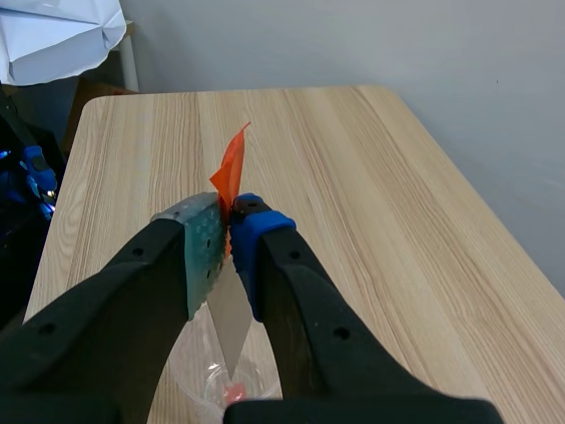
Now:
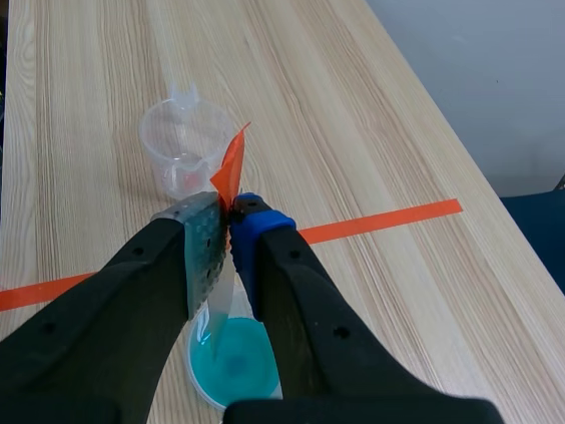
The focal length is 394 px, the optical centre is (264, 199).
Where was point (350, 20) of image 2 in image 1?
[427, 173]
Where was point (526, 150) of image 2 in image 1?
out of view
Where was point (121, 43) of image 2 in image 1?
[172, 204]
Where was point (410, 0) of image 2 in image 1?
[491, 143]
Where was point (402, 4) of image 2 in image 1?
[481, 147]
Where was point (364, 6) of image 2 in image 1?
[441, 156]
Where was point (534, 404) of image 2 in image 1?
out of view
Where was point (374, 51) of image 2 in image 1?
[460, 211]
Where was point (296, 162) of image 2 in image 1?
hidden
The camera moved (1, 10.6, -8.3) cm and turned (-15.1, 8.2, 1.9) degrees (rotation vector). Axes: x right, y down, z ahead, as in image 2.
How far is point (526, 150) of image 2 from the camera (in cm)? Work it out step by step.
Same point in image 1: out of view, so can't triangulate
Estimated depth ≈ 105.7 cm
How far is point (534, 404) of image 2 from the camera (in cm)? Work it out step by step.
Same point in image 1: out of view, so can't triangulate
Estimated depth ≈ 39.0 cm
